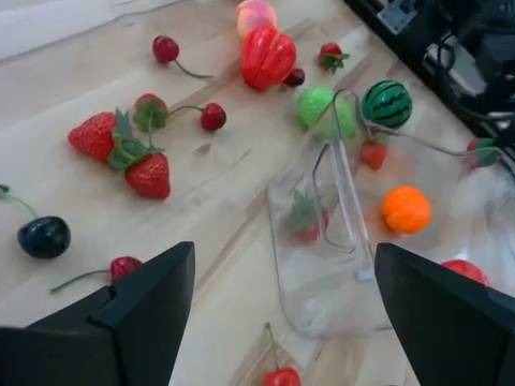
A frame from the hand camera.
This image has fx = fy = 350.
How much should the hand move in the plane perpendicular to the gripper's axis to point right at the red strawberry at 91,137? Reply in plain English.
0.119 m left and 0.014 m up in the gripper's own frame.
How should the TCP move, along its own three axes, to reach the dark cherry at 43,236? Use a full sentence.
The gripper should go 0.128 m left, 0.031 m down and 0.076 m forward.
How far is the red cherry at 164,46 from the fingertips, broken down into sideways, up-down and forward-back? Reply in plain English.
0.091 m left, 0.076 m up and 0.239 m forward in the gripper frame.
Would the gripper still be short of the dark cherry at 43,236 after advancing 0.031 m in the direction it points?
yes
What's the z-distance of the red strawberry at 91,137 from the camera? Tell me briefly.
I'd say 0.229 m.
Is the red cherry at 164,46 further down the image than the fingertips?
No.
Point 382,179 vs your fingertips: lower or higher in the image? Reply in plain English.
Point 382,179 is higher in the image.
